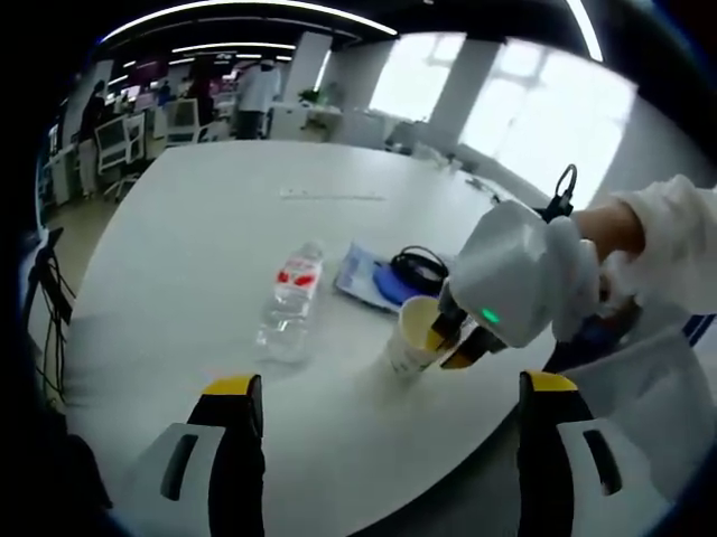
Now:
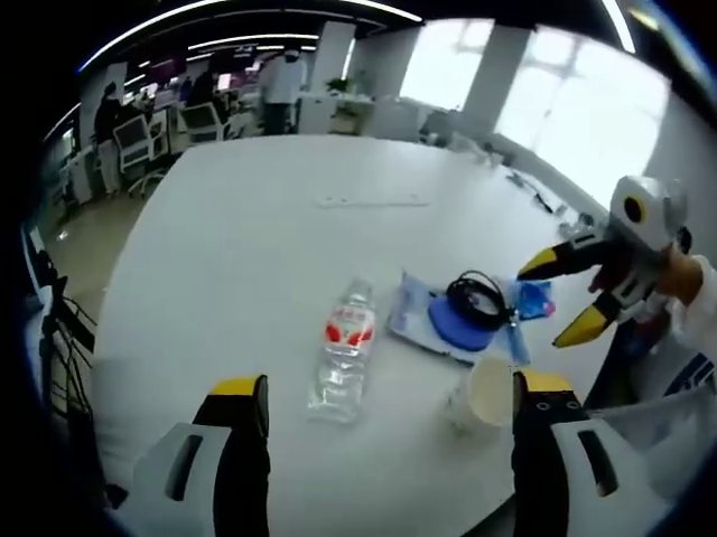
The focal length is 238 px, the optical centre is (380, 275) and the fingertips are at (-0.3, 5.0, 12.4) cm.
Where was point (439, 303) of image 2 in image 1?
[384, 271]
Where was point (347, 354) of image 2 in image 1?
[295, 300]
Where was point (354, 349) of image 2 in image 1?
[301, 292]
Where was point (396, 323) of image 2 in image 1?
[342, 282]
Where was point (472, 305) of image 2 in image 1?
[413, 271]
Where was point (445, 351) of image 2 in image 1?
[386, 306]
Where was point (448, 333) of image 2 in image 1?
[391, 294]
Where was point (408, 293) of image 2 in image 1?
[355, 260]
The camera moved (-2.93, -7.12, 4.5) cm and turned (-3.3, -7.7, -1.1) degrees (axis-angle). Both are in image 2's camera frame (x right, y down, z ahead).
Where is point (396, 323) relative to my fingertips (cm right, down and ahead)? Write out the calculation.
Match in image 1: (342, 282)
Lens distortion: small
Corrected for the turn = (342, 282) rotated by (3.3, 7.7, 1.1) degrees = (374, 268)
Parallax in y = 268 - 323 = -55 px
Pixels from centre = 268 - 275 = -7 px
Depth = (focal length * move down - pixels from centre * move ahead) / parallax = (238 * (-7.12) - (-7) * 4.5) / (-55) = (-1694.56 - (-31.5)) / (-55) = -1663.06 / (-55) = 30.2 cm
Right of the camera ≈ 2.0 cm
Down from the camera ≈ 6.3 cm
Offset = (right, down, depth) - fingertips = (2.0, 6.3, 30.2) - (-0.3, 5.0, 12.4) = (2.3, 1.3, 17.8) cm
If I closed now, would that point be between the fingertips? no
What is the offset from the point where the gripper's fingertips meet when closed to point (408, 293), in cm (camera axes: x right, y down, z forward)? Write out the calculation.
Match in image 1: (355, 260)
Lens distortion: small
Corrected for the turn = (355, 260) rotated by (3.3, 7.7, 1.1) degrees = (387, 246)
Parallax in y = 246 - 293 = -47 px
Pixels from centre = 246 - 275 = -29 px
Depth = (focal length * move down - pixels from centre * move ahead) / parallax = (238 * (-7.12) - (-29) * 4.5) / (-47) = (-1694.56 - (-130.5)) / (-47) = -1564.06 / (-47) = 33.3 cm
Right of the camera = (x - centre x) * depth / focal length = (408 - 380) * 33.3 / 238 = 3.9 cm
Down from the camera = (y - centre y) * depth / focal length = (293 - 275) * 33.3 / 238 = 2.5 cm
Offset = (right, down, depth) - fingertips = (3.9, 2.5, 33.3) - (-0.3, 5.0, 12.4) = (4.2, -2.5, 20.9) cm
If I closed now, would that point be between the fingertips? no
